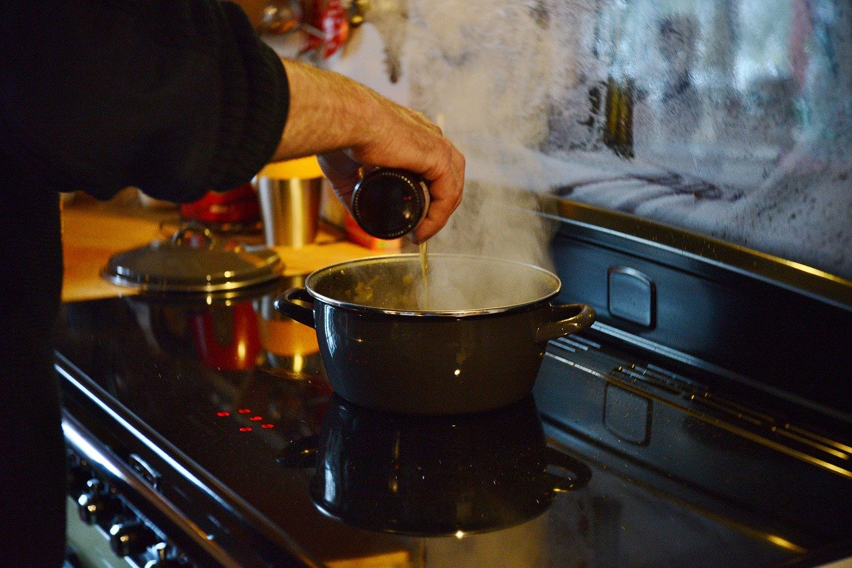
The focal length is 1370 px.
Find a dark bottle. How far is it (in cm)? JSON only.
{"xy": [389, 203], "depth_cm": 122.1}
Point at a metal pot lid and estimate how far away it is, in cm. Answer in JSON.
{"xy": [192, 264], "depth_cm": 187.4}
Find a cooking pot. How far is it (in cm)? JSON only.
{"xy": [434, 330], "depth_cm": 122.7}
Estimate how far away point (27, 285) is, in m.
1.201
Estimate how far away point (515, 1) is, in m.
1.639
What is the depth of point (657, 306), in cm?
144.2
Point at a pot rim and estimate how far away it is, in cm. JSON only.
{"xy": [430, 312], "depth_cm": 122.3}
